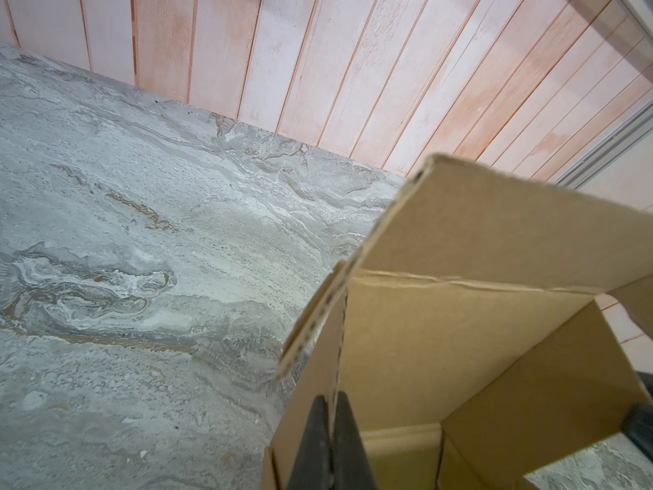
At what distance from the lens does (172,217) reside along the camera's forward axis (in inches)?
11.10

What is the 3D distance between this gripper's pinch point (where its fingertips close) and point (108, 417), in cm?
16.8

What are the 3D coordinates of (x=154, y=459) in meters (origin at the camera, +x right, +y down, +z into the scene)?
(-0.107, 0.125, 0.170)

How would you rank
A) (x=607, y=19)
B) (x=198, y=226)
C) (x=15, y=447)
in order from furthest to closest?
(x=607, y=19), (x=198, y=226), (x=15, y=447)

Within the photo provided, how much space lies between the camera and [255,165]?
0.39m

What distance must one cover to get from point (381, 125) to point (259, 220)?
0.989 feet

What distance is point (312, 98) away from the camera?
1.458 feet

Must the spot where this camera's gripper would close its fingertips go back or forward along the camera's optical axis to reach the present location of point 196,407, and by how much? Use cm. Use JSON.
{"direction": "forward", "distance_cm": 10.1}

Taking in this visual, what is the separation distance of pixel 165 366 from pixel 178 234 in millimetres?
120

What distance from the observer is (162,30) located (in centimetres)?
35.4

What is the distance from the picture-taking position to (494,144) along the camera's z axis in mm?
570

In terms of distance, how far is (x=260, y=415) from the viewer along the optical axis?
0.21 meters

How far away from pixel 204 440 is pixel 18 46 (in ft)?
1.55

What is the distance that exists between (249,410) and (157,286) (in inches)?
4.85

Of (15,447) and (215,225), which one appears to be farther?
(215,225)

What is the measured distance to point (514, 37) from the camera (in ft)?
1.43

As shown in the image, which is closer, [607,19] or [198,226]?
[198,226]

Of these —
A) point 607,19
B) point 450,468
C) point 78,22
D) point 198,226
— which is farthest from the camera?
point 607,19

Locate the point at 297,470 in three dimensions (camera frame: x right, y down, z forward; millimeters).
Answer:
(-7, 49, 63)

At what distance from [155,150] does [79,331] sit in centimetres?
20.9

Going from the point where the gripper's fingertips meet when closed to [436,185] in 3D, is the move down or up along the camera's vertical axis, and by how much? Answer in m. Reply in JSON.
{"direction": "up", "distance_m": 0.064}

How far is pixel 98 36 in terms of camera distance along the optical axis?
0.35 meters

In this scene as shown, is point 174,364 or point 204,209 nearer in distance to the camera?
point 174,364

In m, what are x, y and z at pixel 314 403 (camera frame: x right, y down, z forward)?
(-0.004, 0.047, 0.086)

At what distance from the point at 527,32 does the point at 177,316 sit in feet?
2.00

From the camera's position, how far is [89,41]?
13.72 inches

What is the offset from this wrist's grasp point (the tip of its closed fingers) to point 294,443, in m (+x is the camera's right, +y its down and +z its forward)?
(-0.016, 0.031, 0.028)
